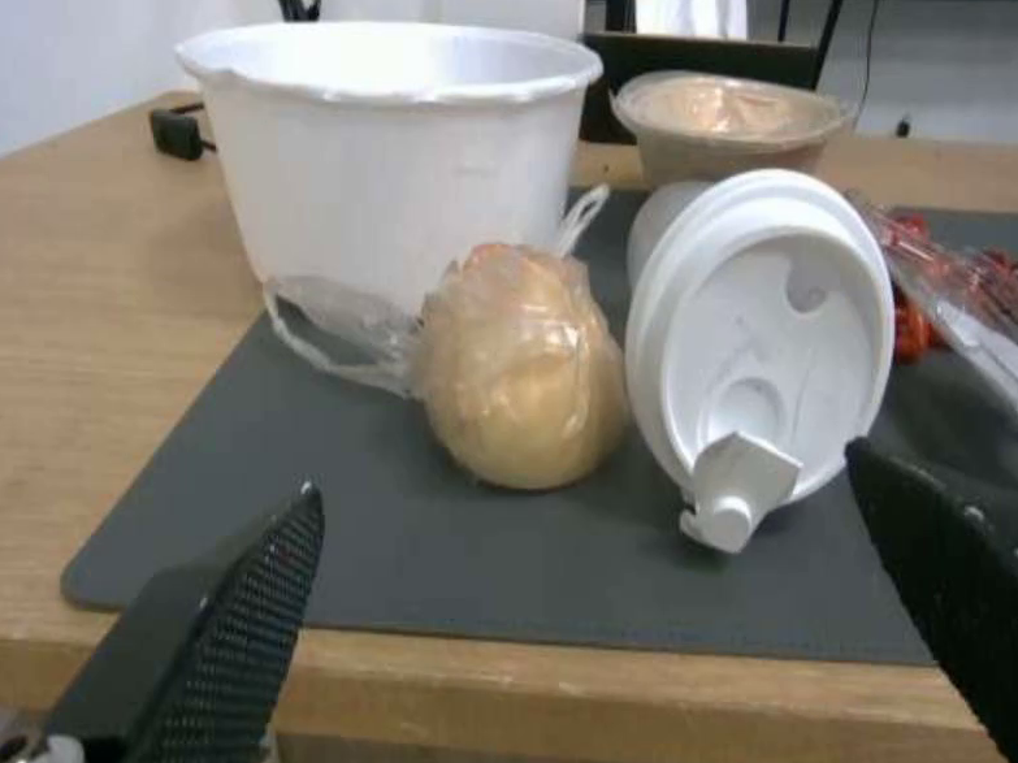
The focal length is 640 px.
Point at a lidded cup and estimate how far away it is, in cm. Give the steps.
Position in the image: (756, 343)
Edges: (624, 362), (892, 362)
Apparent span = 892 - 624 = 268 px
True span: about 8.6 cm
Depth = focal length * true span / apparent span = 640 * 8.6 / 268 = 20.5 cm
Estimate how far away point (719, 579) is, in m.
0.21
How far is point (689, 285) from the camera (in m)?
0.20
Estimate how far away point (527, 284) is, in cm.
22.1
